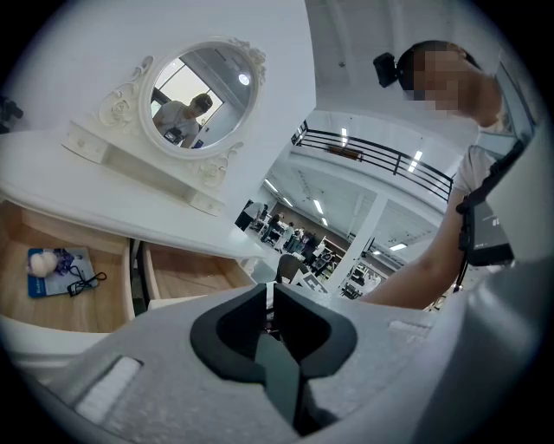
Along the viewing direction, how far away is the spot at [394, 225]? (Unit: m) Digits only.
2.83
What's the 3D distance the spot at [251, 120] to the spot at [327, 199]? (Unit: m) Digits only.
3.87
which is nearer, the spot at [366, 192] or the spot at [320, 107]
spot at [366, 192]
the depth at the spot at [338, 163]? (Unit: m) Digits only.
2.53
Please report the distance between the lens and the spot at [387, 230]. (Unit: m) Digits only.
3.27
